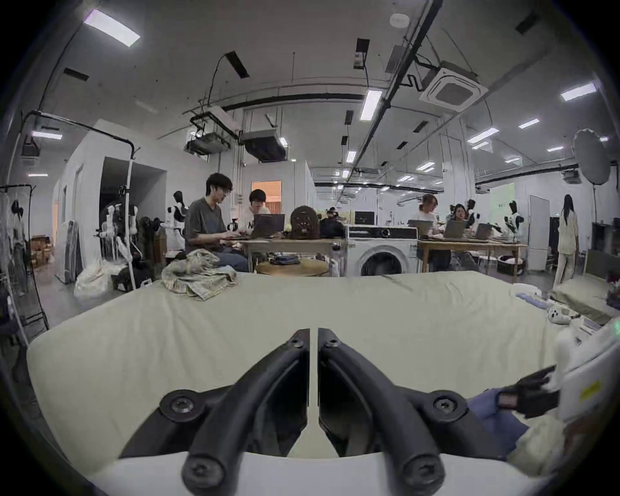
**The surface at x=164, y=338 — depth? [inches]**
13.1 in

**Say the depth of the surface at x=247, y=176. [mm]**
5995 mm

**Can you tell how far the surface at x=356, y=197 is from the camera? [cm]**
767.5 cm

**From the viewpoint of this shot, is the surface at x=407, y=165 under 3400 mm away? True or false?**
false

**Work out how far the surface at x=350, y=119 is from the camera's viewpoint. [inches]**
225.4 in

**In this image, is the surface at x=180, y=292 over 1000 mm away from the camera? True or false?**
false

